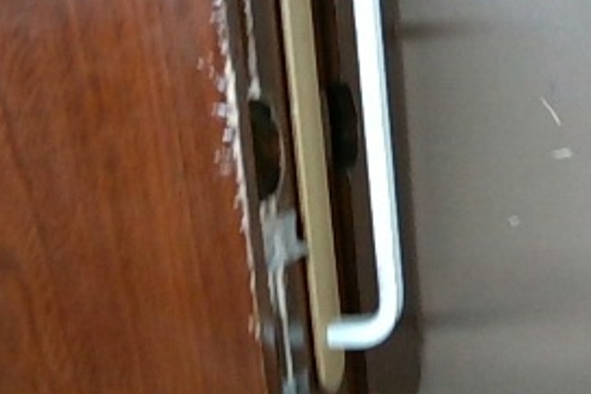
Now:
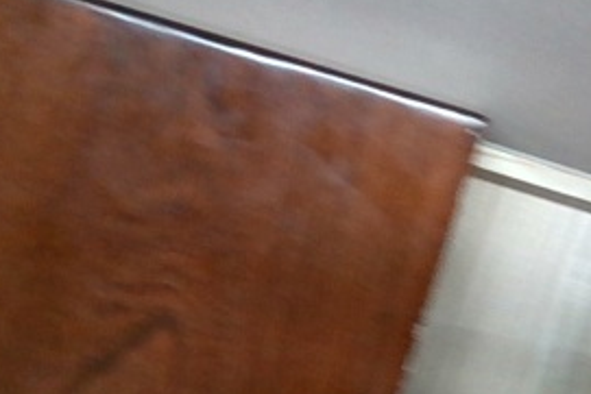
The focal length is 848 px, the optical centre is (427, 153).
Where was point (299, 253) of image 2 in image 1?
out of view
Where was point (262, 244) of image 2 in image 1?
out of view
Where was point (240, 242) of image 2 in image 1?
out of view
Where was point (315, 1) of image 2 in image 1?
out of view
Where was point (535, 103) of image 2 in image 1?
out of view
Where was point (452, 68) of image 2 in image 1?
out of view
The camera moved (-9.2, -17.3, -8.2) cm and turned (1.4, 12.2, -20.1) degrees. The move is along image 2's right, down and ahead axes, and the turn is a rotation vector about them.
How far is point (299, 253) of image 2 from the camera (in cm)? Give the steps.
Match in image 1: out of view, so can't triangulate
Depth by eye ≈ 33.7 cm
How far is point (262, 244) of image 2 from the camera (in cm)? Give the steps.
Match in image 1: out of view, so can't triangulate
Depth by eye ≈ 33.7 cm
